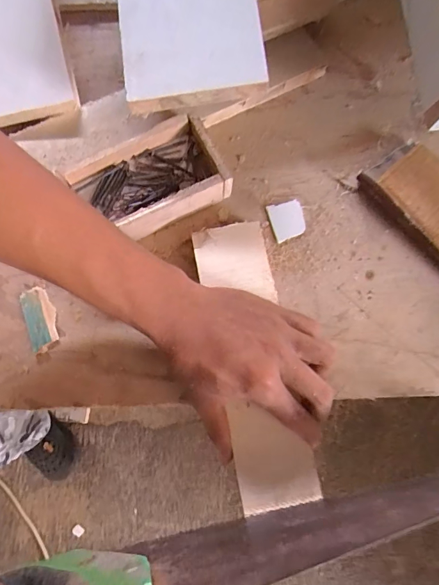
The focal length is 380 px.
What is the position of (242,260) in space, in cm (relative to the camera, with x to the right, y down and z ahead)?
(2.1, -2.9, 34.3)

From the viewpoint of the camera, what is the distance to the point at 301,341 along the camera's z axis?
29.9cm

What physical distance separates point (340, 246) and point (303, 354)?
0.12m

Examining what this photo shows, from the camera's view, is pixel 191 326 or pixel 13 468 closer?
pixel 191 326

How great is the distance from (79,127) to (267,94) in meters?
0.19

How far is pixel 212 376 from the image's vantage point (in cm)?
28.1

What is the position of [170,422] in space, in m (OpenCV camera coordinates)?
(-0.135, 0.356, 1.043)

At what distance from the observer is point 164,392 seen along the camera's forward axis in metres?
0.34

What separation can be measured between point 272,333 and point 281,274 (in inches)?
3.30

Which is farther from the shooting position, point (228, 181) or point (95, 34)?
point (95, 34)

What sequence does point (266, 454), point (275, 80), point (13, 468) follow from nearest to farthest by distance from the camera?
point (266, 454), point (275, 80), point (13, 468)

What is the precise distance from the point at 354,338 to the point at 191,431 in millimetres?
778

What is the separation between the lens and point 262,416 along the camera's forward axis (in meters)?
0.32

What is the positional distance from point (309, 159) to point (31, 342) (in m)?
0.32

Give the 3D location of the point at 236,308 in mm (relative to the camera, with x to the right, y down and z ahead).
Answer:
(14, 13, 306)

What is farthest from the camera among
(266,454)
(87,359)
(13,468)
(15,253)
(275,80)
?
(13,468)

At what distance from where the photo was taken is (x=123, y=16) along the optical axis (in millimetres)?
316

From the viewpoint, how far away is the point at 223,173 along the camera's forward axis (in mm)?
344

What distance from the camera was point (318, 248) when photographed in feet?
1.20

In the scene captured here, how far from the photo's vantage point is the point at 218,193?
351 millimetres

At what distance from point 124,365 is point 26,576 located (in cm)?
16.0

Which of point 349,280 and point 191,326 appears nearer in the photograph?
point 191,326

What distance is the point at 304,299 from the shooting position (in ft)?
1.17
